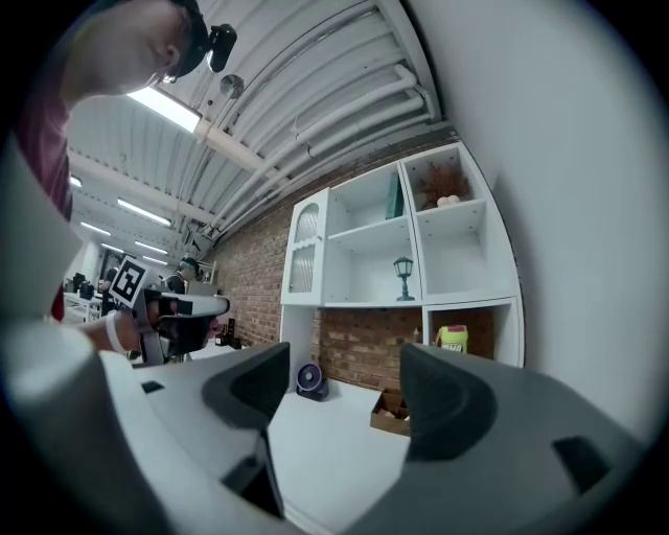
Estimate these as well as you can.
Prompt: From the camera, how far is the point at (x=306, y=325), in mm? Digits only.
Response: 948

Prompt: From the camera, how far is the point at (x=335, y=146), in mm? Digits only.
Response: 1182

Prompt: From the camera, how far is the point at (x=215, y=212), in mm? Digits only.
Response: 2700

Prompt: From the camera, how far is the point at (x=353, y=363), in mm? Digits only.
Response: 841

Prompt: From the camera, how far is the point at (x=364, y=128), in mm? Digits only.
Response: 959

Prompt: From the camera, how far is the point at (x=218, y=345), in mm? Digits only.
Response: 1428

